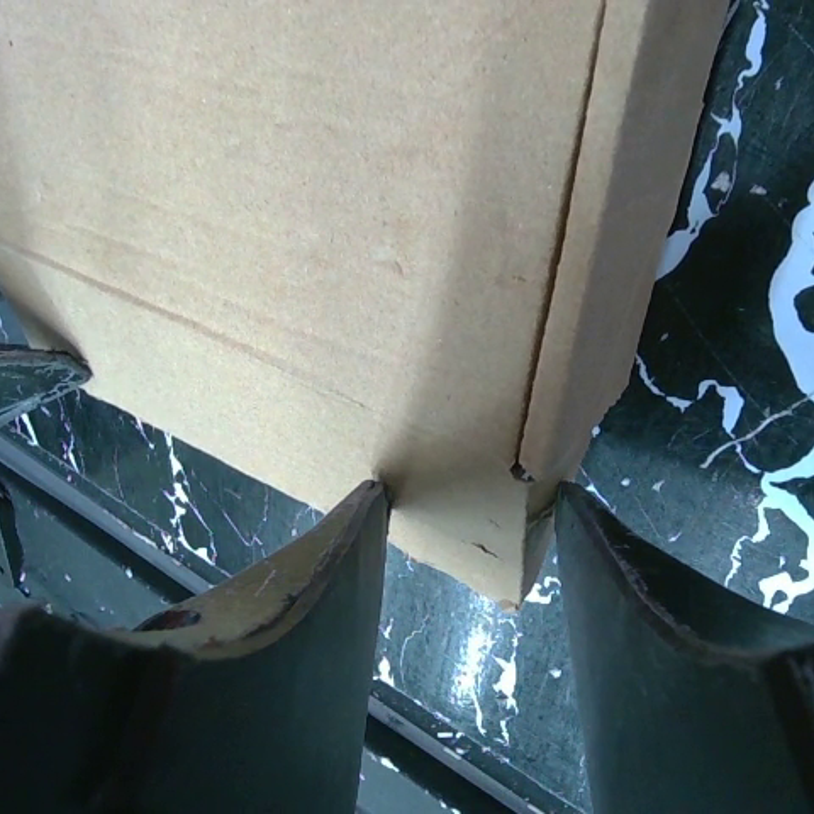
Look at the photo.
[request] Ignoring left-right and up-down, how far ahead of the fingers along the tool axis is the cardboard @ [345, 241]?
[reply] About 1.9 centimetres
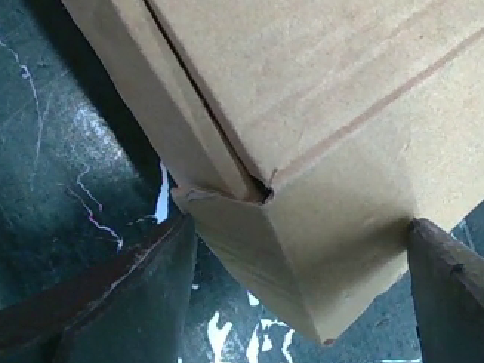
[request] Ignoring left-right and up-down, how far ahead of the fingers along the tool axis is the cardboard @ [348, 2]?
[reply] About 2.5 centimetres
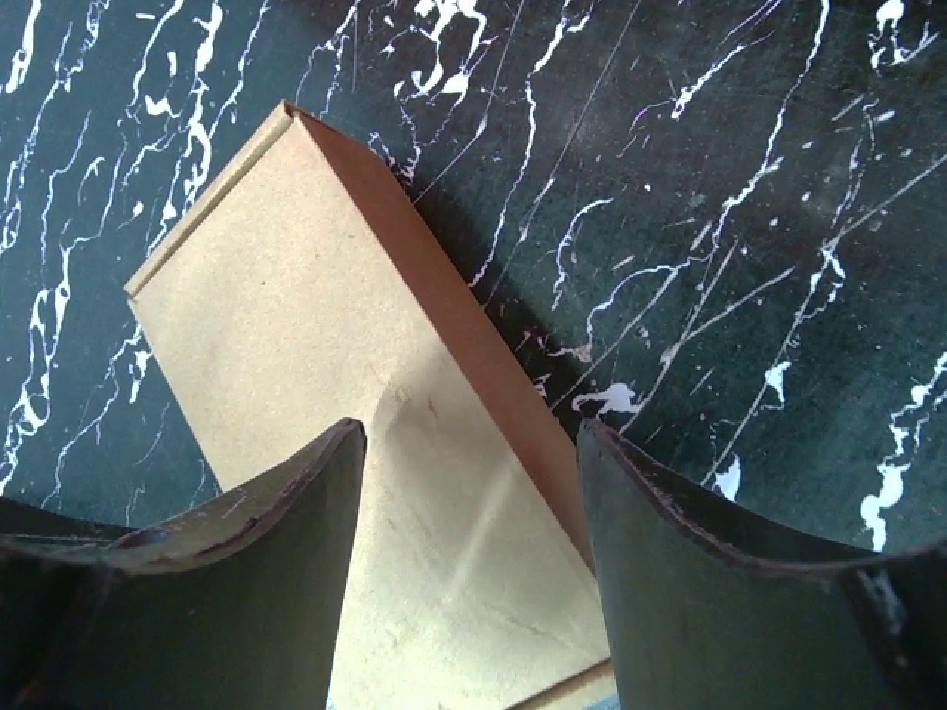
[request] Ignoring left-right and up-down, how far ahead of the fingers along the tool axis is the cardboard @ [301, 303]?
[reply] About 4.2 centimetres
